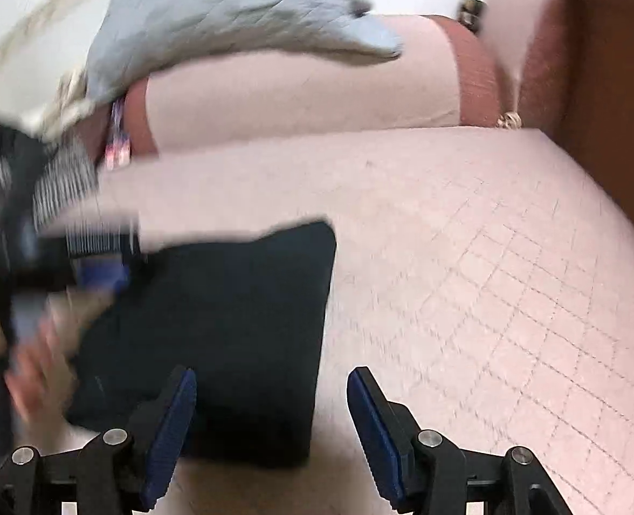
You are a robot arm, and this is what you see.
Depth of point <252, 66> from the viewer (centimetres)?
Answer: 55.2 cm or so.
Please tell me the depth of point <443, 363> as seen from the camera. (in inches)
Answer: Roughly 8.3 in from the viewpoint.
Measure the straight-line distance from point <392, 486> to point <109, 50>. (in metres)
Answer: Approximately 0.819 m.
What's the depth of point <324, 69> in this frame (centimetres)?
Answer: 53.8 cm or so.
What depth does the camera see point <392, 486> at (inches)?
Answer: 2.6 in.
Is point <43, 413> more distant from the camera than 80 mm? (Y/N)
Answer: Y
